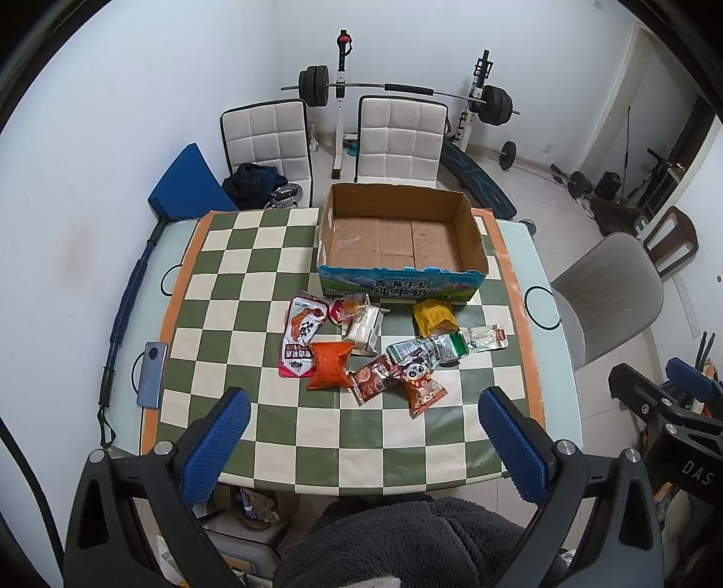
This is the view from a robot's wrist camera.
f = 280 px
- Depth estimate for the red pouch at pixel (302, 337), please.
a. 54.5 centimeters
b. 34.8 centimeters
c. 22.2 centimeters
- a
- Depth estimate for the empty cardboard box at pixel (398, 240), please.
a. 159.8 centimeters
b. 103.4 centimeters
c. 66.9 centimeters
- c
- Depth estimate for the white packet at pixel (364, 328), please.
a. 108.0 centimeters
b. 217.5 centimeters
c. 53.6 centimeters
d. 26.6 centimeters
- c
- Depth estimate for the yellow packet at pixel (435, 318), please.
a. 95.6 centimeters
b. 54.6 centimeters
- b
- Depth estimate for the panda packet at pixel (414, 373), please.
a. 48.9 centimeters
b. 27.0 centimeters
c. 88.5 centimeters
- a
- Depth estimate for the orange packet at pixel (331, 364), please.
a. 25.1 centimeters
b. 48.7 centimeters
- b
